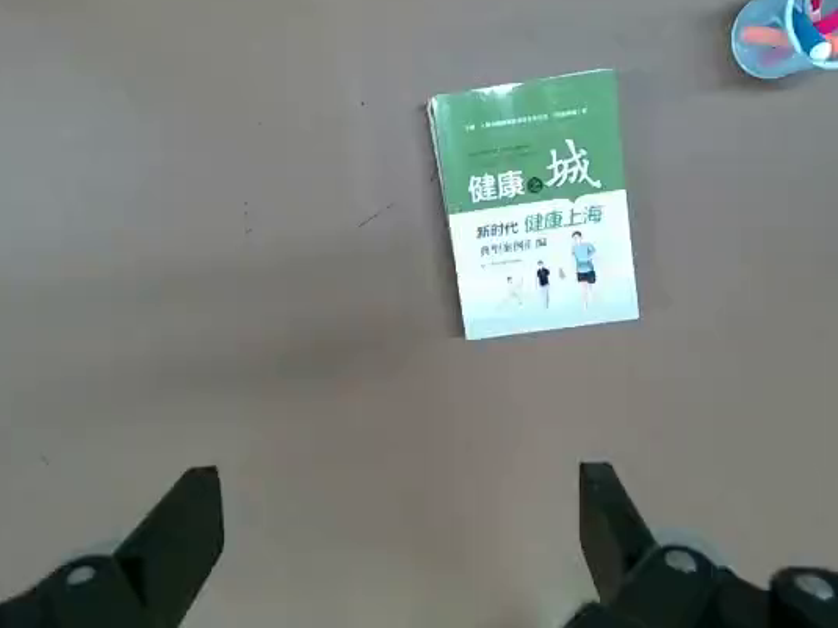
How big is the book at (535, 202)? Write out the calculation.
Actual span ≈ 23.9 cm
Edge pixels: (520, 83), (551, 329)
Span in pixels = √((551 - 520)² + (329 - 83)²) = 248 px
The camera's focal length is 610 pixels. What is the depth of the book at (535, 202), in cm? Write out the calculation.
Distance from the camera = focal length × actual span / span in pixels = 610 × 23.9 / 248 = 58.8 cm
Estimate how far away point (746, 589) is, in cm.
9.6
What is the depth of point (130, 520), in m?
0.672
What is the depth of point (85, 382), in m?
0.648
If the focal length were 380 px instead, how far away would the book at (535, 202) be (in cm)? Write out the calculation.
Distance from the camera = focal length × actual span / span in pixels = 380 × 23.9 / 248 = 36.6 cm
